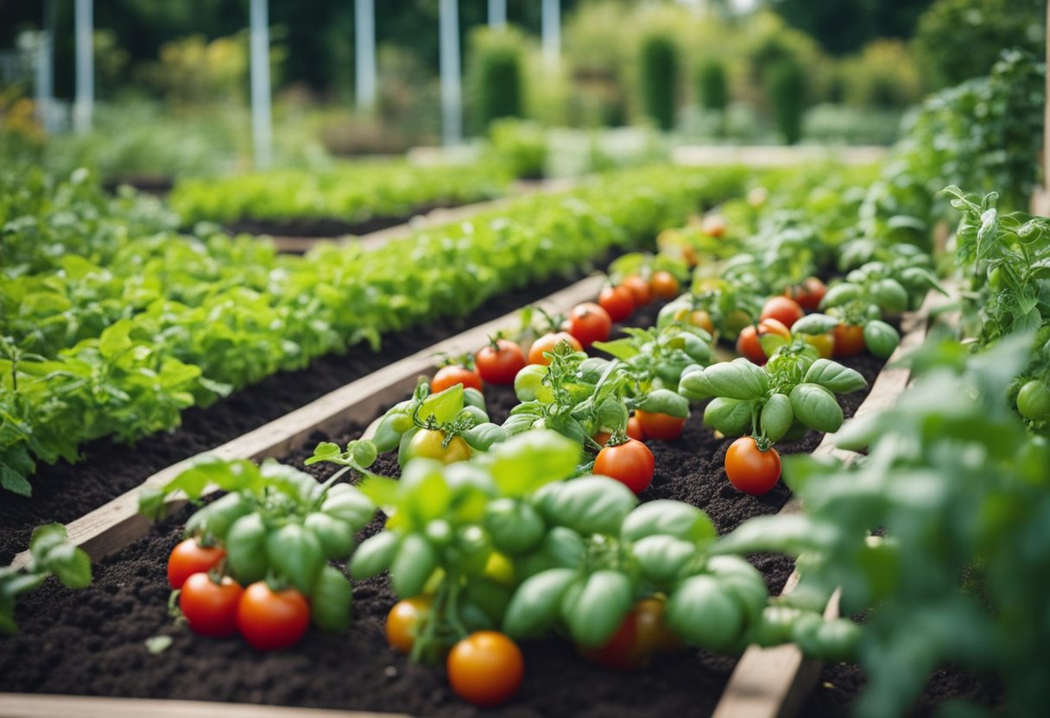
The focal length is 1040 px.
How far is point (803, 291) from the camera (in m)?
4.33
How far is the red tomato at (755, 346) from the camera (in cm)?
368.6
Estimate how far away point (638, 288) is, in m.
4.68
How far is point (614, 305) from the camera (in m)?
4.39
